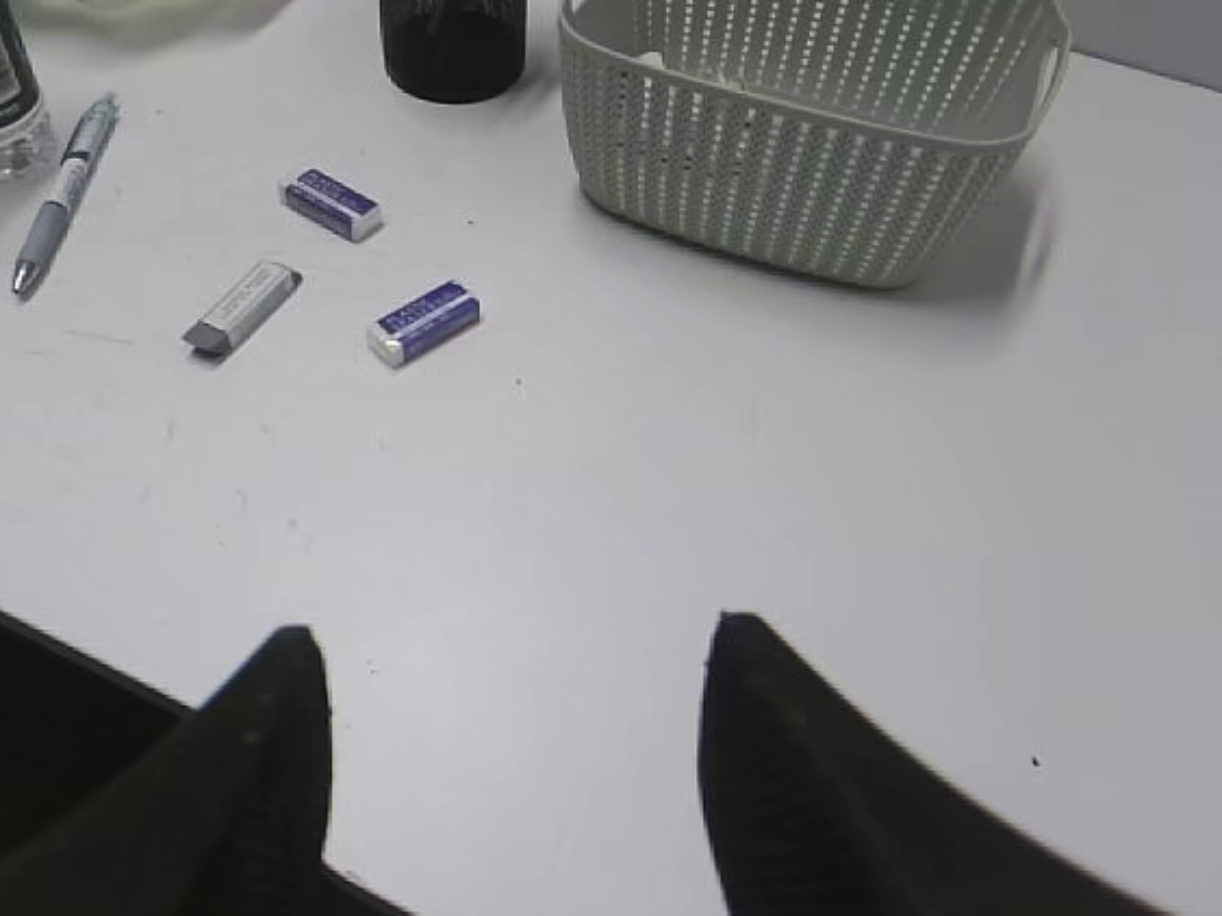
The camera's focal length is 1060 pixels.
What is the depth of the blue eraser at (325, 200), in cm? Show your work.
Physical size ≈ 5.0 cm
Edges: (285, 179), (377, 228)
Size in the image = √((377 - 285)² + (228 - 179)²) = 104 px
Distance = focal length × physical size / size in the image = 1060 × 5.0 / 104 = 51.0 cm
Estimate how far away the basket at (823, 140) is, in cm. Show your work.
Physical size ≈ 18.8 cm
Edges: (571, 143), (1025, 143)
Size in the image = 1025 - 571 = 454 px
Distance = focal length × physical size / size in the image = 1060 × 18.8 / 454 = 43.9 cm
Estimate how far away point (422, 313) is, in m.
0.45
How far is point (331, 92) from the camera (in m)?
0.56
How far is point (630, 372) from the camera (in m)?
0.45
